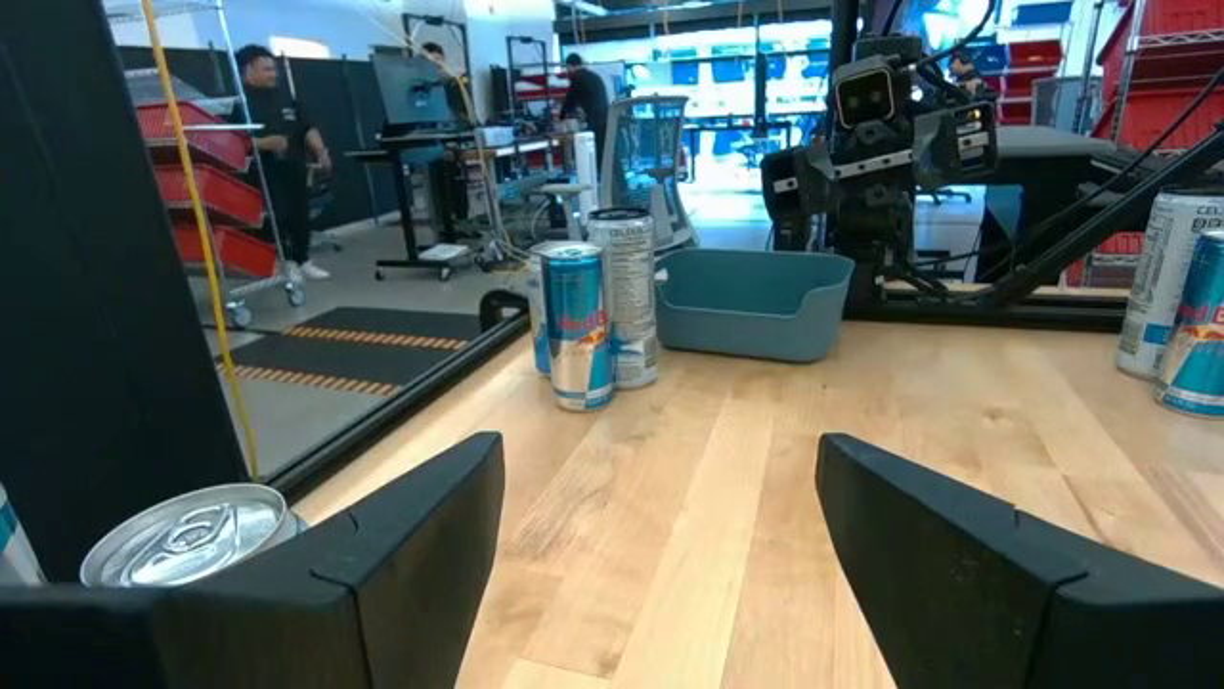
Compared to the blue can @ (570,259), which way vertically is the blue-marked silver soda can @ (222,523) in the image, down or up? -> down
Reply with right or left: which side of the blue-marked silver soda can @ (222,523) is the blue can @ (570,259) on in the image? -> right
Is the blue can @ (570,259) farther from the camera than the blue-marked silver soda can @ (222,523)? Answer farther if so, closer if not. -> farther
Can you tell me if the blue can @ (570,259) is narrow enough for a gripper that opens to 20 millimeters? Return a boolean. -> false
